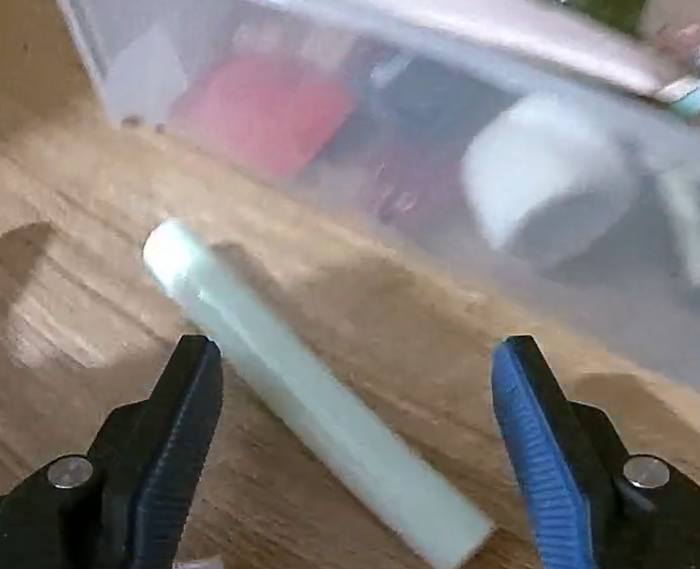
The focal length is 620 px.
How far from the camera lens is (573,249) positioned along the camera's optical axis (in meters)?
0.119

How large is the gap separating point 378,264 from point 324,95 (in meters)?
0.054

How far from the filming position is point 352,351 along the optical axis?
5.99 inches

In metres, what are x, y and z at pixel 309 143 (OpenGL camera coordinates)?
(-0.010, 0.033, -0.145)

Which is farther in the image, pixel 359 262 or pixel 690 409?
pixel 359 262

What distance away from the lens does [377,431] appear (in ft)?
0.422

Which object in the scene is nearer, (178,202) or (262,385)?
(262,385)

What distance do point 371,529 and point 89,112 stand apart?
0.163 m

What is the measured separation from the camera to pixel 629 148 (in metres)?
0.088

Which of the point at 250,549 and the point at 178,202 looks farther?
the point at 178,202

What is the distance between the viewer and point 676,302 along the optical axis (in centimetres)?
11.3

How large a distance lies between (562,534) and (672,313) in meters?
0.062

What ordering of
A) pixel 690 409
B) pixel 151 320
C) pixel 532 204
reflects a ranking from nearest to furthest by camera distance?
pixel 532 204 → pixel 690 409 → pixel 151 320

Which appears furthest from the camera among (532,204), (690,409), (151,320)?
(151,320)

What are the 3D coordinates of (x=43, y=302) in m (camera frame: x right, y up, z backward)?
(-0.086, -0.007, -0.162)

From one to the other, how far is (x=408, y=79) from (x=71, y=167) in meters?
0.130

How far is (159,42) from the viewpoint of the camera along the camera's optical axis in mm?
144

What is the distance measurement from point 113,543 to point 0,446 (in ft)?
0.309

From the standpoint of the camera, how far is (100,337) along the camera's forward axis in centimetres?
15.6

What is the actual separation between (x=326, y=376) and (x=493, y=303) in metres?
0.048

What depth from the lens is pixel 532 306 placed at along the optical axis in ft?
0.488

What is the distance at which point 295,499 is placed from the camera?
0.134 metres

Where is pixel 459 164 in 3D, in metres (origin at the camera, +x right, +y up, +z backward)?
(0.021, 0.023, -0.118)
